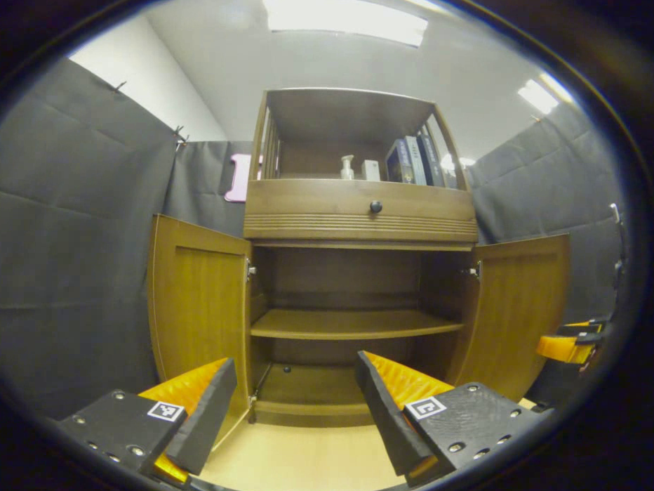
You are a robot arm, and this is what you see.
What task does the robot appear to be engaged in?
Manipulating a wooden cabinet
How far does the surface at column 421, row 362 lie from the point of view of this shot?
70.0 cm
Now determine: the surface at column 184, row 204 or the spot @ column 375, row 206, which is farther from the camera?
the surface at column 184, row 204
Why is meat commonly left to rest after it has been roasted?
Resting helps the meat retain its juices when it is sliced.
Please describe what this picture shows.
A gripper with black and orange fingers faces a brown wooden cabinet whose two lower doors stand open, with books and a few small white items in the upper compartment and dark curtains on either side.
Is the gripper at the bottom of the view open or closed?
Open
